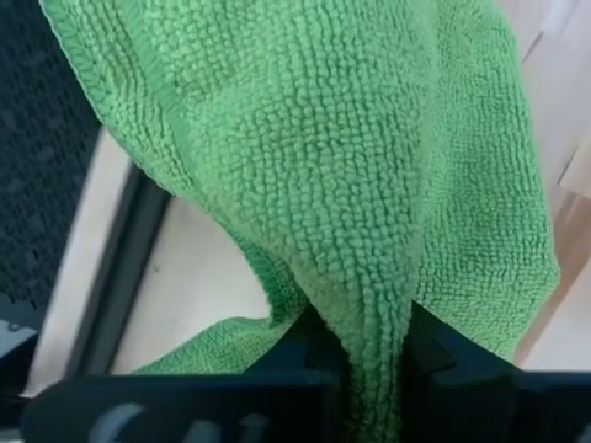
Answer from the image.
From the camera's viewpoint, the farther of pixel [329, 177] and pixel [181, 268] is pixel [181, 268].
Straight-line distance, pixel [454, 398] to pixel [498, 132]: 10.6 centimetres.
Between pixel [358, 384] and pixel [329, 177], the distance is 4.0 centimetres.
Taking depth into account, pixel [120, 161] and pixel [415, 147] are 17.4 centimetres apart.
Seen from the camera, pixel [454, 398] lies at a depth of 4.7 centimetres.
